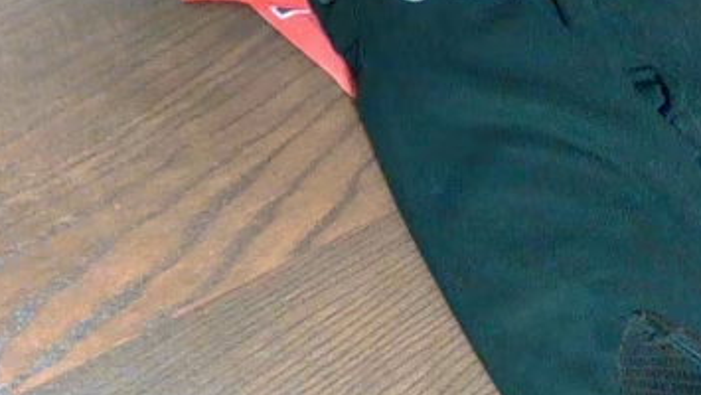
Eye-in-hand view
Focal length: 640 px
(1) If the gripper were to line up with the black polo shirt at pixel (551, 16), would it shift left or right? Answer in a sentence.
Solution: For alignment with the black polo shirt at pixel (551, 16), the direction of travel is right.
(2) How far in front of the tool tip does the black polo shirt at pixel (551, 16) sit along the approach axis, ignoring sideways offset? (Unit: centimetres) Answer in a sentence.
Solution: Projected onto the approach axis, the distance from the fingertips to the black polo shirt at pixel (551, 16) comes to 28.0 cm.
